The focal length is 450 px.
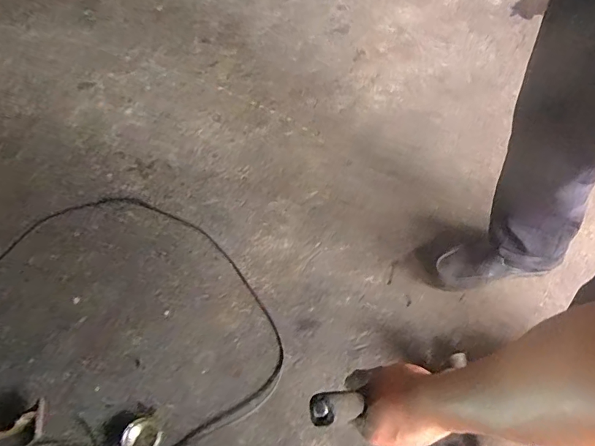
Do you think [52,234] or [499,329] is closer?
[499,329]

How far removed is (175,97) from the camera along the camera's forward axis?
165.2cm

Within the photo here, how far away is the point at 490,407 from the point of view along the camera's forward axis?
32.3cm

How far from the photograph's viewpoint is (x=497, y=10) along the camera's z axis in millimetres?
1596

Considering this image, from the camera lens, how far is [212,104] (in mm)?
1591

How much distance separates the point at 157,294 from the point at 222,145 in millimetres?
507

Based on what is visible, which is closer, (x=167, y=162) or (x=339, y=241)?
(x=339, y=241)

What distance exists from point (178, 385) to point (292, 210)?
51.0cm

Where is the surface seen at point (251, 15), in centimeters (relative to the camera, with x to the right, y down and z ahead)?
(-17.4, -84.0, 190.3)

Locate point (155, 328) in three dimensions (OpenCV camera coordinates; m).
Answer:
(-0.329, 0.252, 1.161)

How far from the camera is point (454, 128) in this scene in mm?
1334

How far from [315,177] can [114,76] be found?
3.038ft

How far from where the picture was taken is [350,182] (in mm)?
1270

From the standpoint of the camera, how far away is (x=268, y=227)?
49.98 inches

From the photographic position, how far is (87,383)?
1.119 metres

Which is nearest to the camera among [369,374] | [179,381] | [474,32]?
[369,374]

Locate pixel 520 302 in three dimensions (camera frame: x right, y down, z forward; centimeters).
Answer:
(52.2, 18.8, 99.4)

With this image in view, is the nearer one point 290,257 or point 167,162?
point 290,257

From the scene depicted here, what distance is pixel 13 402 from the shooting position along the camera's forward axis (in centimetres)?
110.2

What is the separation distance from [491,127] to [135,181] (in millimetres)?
1082

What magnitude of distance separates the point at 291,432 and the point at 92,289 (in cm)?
65.2

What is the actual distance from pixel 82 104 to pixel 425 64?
116.6 centimetres

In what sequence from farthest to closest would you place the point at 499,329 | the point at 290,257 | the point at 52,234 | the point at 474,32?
the point at 474,32 > the point at 52,234 > the point at 290,257 > the point at 499,329
